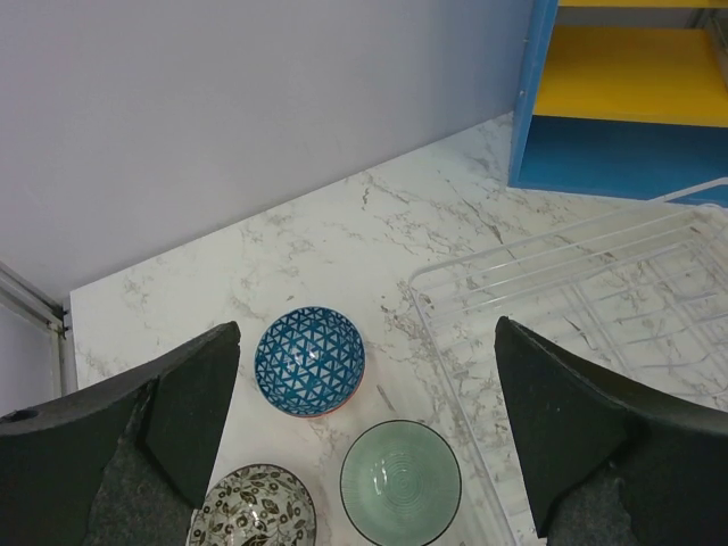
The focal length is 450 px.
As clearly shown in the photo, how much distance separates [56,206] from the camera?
552 millimetres

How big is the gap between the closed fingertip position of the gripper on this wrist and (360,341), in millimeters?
326

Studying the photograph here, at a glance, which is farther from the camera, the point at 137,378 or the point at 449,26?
the point at 449,26

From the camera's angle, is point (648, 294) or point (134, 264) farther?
point (134, 264)

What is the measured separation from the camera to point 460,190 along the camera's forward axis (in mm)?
684

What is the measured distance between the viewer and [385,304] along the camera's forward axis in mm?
585

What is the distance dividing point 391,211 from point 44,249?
1.571ft

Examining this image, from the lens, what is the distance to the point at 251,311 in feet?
1.964

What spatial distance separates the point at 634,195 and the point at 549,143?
0.490 feet

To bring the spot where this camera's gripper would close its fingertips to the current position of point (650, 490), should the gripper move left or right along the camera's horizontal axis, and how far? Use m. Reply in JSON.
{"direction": "right", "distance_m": 0.044}

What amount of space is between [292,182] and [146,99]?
23.7 cm

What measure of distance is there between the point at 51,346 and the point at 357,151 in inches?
21.09

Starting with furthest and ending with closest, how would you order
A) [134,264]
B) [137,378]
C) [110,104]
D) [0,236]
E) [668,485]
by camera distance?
[134,264]
[0,236]
[110,104]
[137,378]
[668,485]

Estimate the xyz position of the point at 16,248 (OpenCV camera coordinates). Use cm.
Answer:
(-45.8, -3.4, 57.1)

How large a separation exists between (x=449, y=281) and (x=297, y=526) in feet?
1.106

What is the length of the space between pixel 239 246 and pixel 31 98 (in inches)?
11.64

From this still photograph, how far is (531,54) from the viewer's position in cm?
52.6

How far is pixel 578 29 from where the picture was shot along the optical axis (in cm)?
64.4

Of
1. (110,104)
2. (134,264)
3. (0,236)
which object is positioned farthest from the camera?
(134,264)

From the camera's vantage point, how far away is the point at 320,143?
659 millimetres

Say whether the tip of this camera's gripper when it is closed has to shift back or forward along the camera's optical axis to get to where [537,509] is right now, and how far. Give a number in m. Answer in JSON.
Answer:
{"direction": "back", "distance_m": 0.038}

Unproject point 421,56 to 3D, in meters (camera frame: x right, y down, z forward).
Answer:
(0.071, -0.305, 0.620)

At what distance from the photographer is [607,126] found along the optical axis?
71.4 cm

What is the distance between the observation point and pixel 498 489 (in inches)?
17.75

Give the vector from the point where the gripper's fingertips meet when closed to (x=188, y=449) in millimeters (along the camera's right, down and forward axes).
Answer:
(-43, 24, -41)

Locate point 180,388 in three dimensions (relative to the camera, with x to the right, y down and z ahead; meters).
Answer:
(-0.044, 0.027, 0.103)

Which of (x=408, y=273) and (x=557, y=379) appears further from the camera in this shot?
(x=408, y=273)
